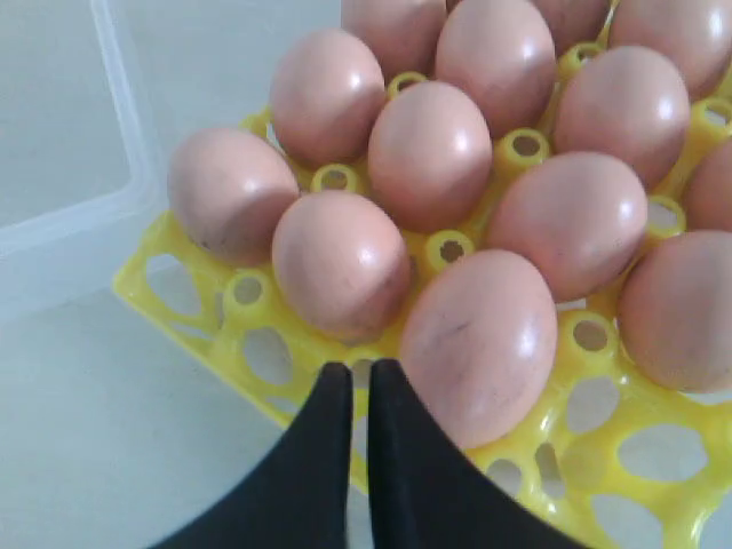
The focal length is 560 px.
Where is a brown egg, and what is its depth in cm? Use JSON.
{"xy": [478, 337], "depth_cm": 14.3}
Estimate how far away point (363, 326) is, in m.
0.171
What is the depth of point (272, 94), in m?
0.197
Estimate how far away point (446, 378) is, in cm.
14.6
